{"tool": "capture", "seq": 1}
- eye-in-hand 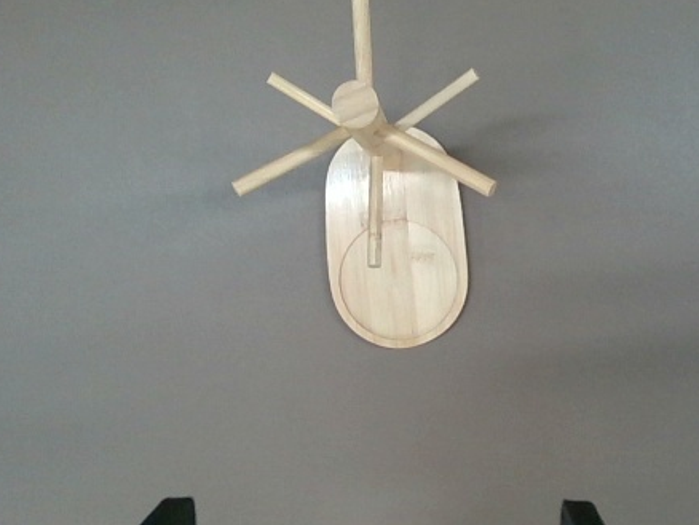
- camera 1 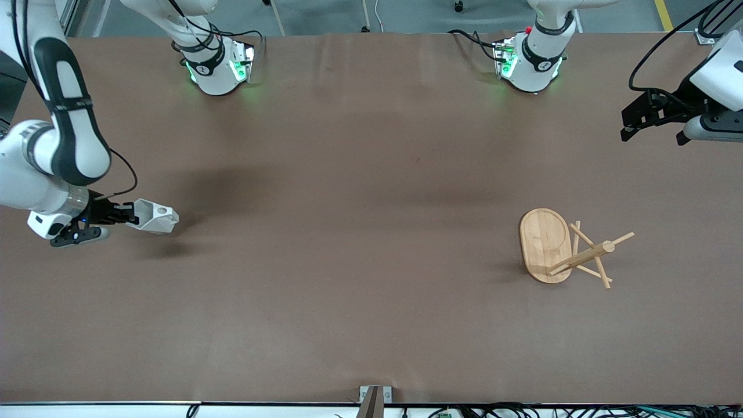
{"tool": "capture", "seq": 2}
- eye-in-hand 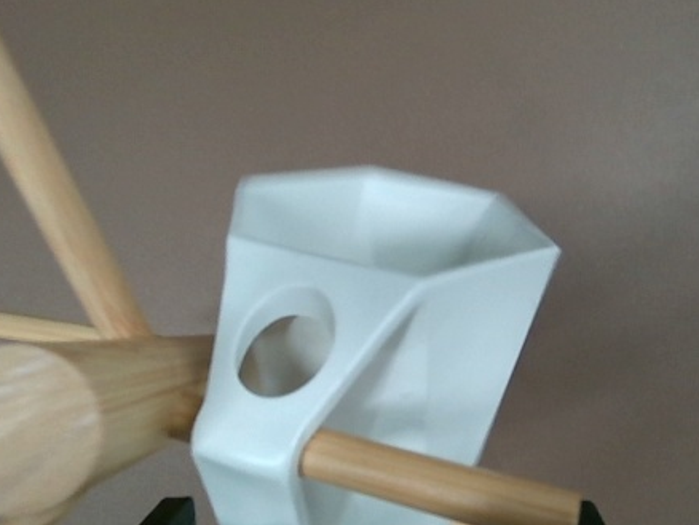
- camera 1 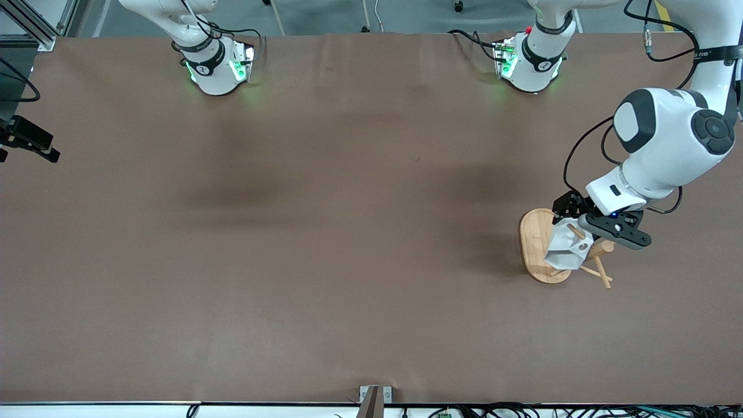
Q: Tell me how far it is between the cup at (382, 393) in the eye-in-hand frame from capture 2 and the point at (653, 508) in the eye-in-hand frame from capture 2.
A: 0.315 meters
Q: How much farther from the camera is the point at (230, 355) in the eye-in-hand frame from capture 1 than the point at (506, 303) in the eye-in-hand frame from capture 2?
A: 0.507 meters
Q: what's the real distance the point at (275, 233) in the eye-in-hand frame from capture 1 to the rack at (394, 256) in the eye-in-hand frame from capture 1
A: 0.123 meters
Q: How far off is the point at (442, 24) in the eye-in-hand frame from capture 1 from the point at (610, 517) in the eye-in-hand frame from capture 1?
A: 0.532 meters
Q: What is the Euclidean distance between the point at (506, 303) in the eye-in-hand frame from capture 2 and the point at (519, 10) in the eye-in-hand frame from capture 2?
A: 0.309 meters
